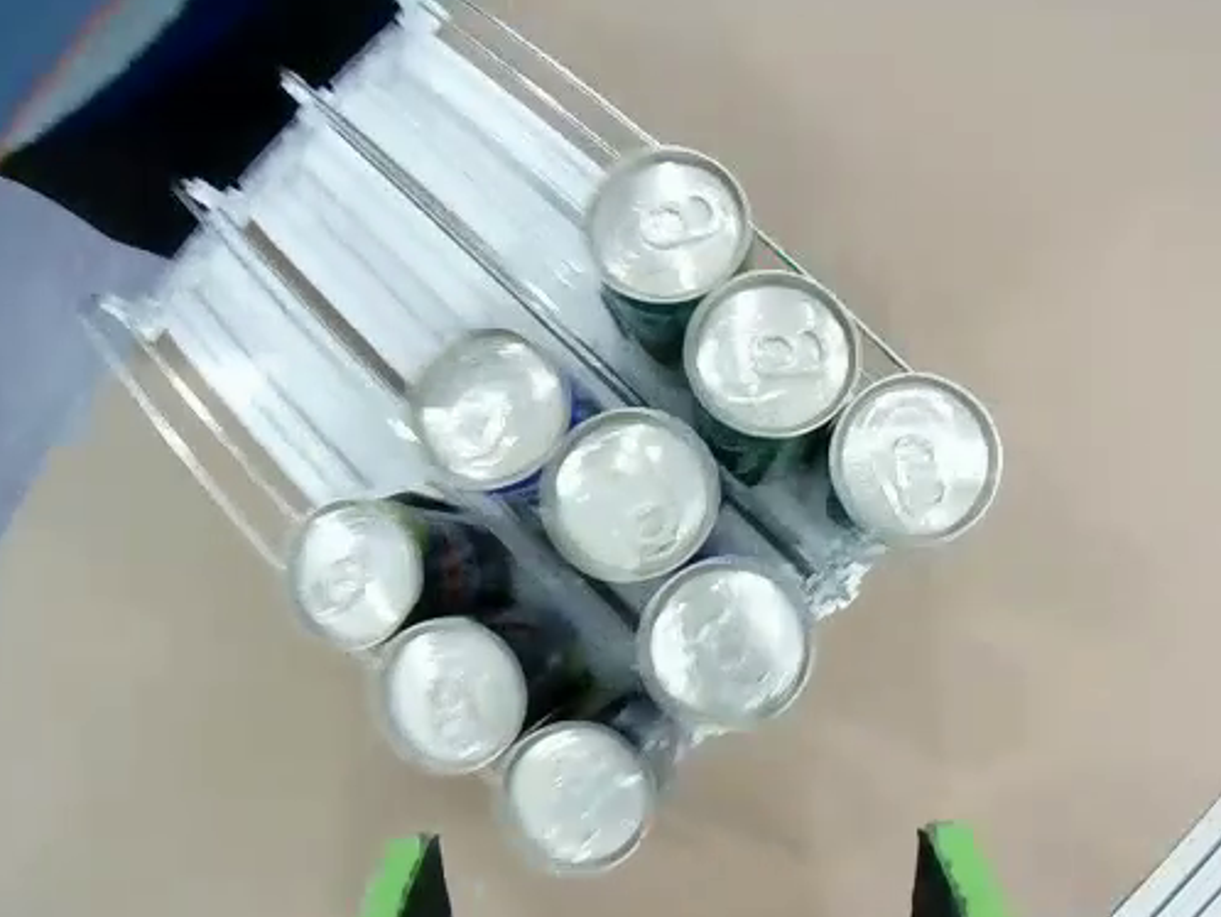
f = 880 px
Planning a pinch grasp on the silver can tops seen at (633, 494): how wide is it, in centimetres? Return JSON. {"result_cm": 5.0}
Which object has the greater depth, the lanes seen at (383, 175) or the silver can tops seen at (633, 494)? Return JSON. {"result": "lanes"}
